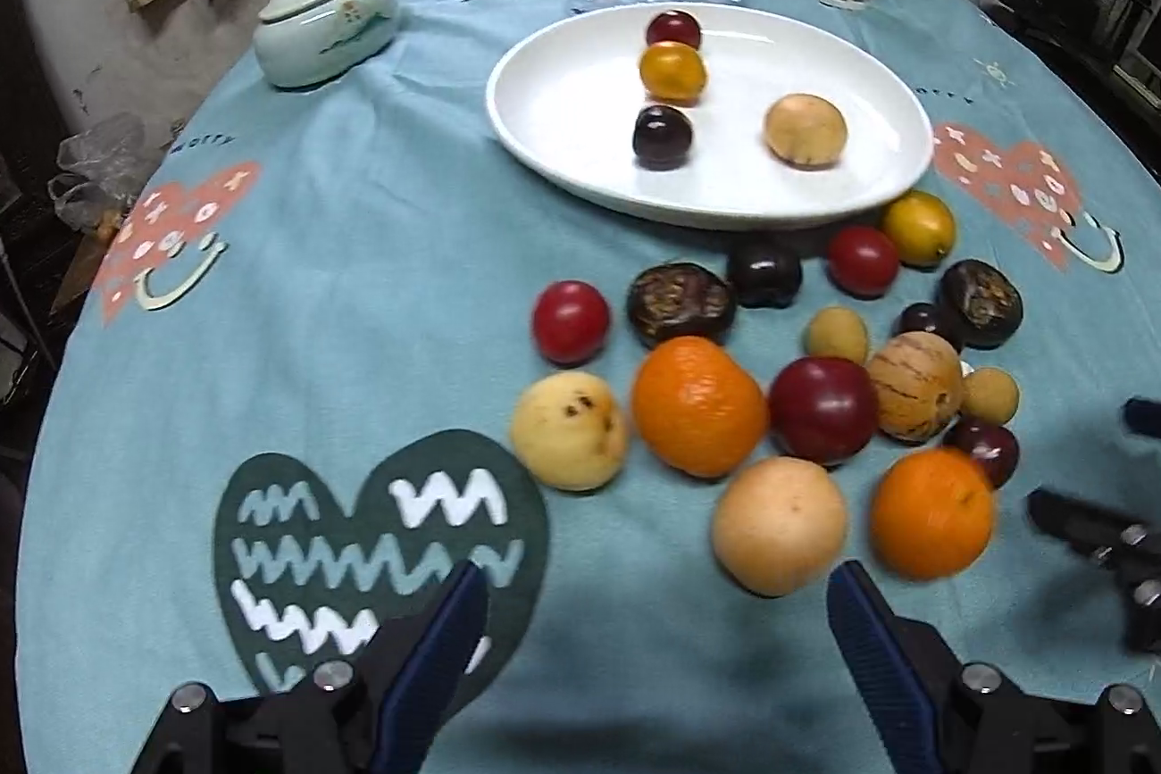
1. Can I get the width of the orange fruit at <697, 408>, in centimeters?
Looks like 4.4 cm.
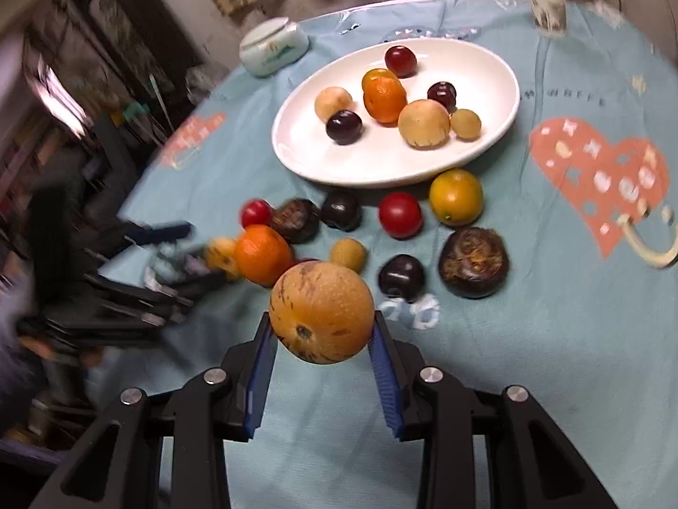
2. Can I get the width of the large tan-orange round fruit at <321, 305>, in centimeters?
Looks like 3.9 cm.
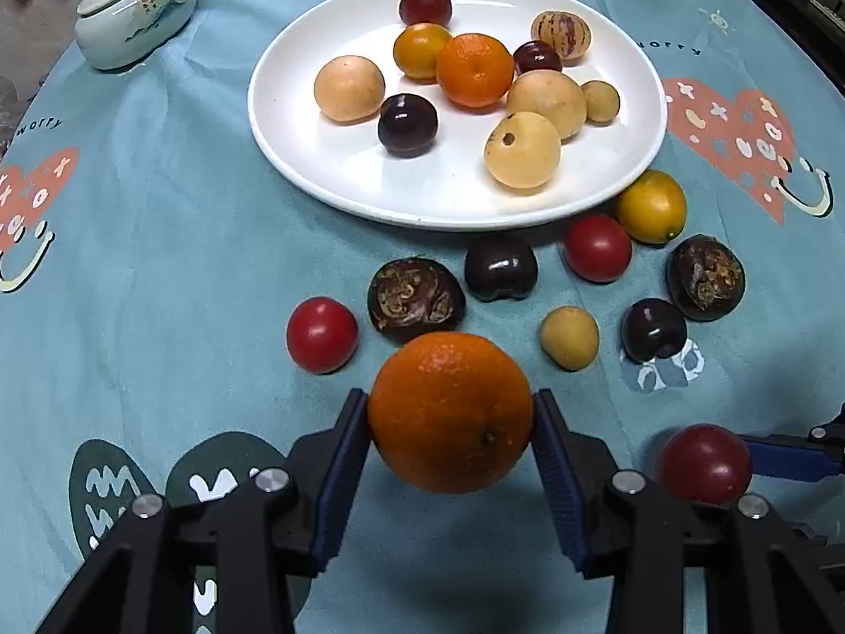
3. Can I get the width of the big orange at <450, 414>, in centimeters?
Looks like 4.3 cm.
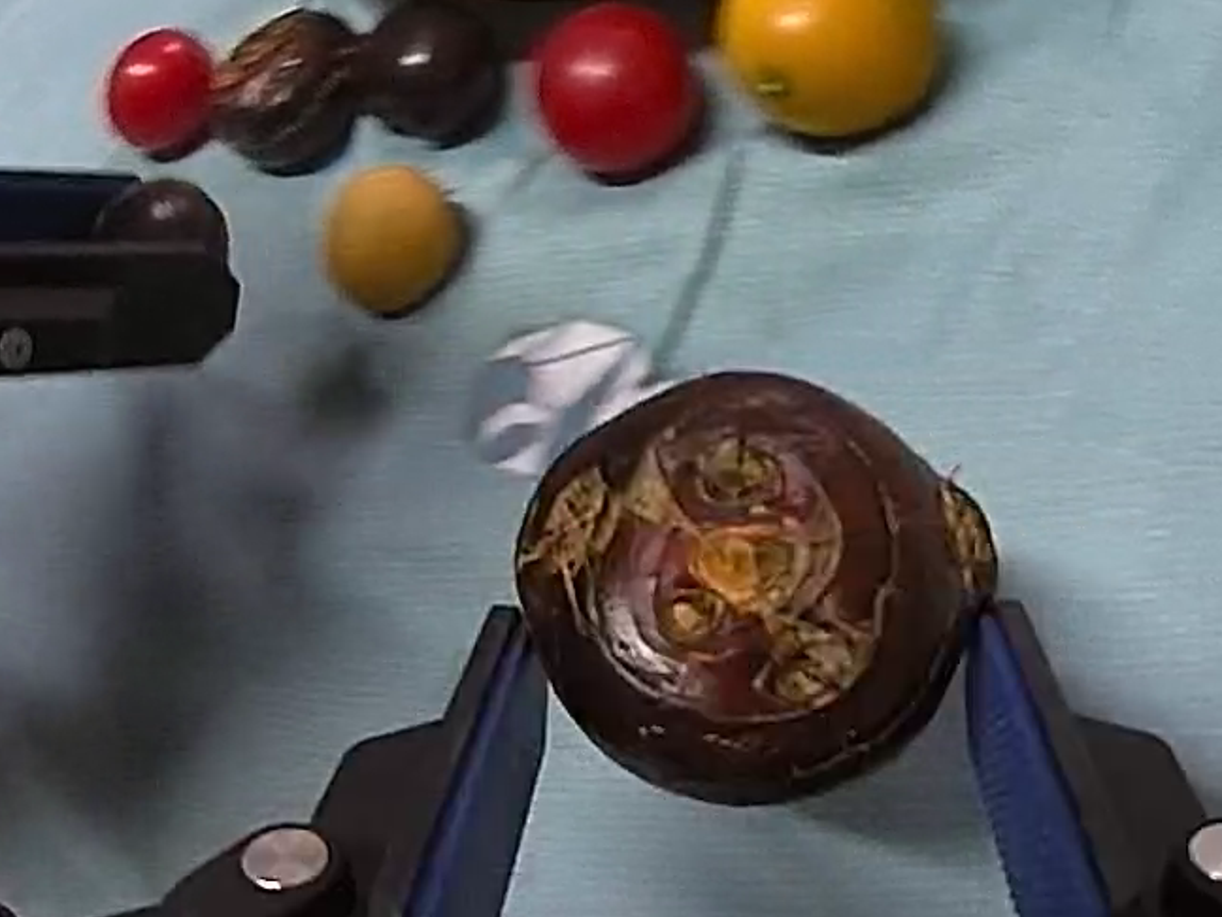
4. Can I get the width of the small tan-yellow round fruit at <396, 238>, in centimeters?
Looks like 2.7 cm.
